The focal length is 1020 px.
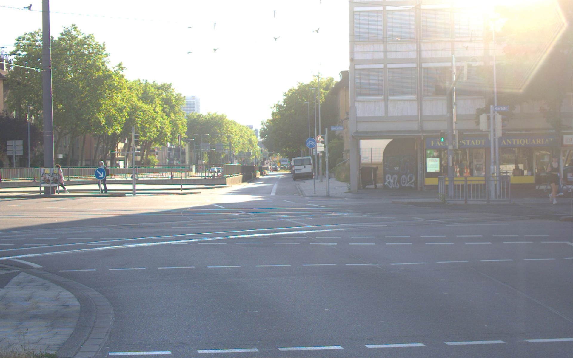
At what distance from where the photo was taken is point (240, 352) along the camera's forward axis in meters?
8.29

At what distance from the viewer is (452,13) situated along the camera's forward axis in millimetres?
54672

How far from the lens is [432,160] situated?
180 ft

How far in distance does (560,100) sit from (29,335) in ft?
148

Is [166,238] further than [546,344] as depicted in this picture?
Yes

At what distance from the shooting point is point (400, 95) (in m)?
55.1

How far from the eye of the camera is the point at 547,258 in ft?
52.7

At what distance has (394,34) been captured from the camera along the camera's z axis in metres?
55.0

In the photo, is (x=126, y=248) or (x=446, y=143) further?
(x=446, y=143)

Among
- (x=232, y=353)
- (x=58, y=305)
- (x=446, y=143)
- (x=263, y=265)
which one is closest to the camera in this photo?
(x=232, y=353)

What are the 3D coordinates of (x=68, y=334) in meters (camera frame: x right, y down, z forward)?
(-1.91, 1.40, 9.05)

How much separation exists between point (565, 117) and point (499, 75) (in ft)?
14.6

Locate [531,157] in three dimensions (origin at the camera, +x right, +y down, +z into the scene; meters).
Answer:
(14.75, -1.08, 61.02)

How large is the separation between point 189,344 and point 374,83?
4730cm

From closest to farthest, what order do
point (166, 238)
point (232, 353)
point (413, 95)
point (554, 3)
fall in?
point (232, 353), point (166, 238), point (554, 3), point (413, 95)

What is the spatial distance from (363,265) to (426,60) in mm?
40883

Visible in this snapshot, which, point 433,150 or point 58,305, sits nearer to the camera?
point 58,305

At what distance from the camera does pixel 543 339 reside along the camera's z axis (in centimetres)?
891

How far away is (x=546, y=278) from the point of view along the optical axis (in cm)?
1346

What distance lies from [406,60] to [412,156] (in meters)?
6.06

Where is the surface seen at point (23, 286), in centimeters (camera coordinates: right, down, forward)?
(-322, 136, 1258)

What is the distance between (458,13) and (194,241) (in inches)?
1487

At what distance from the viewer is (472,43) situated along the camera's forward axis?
179 ft
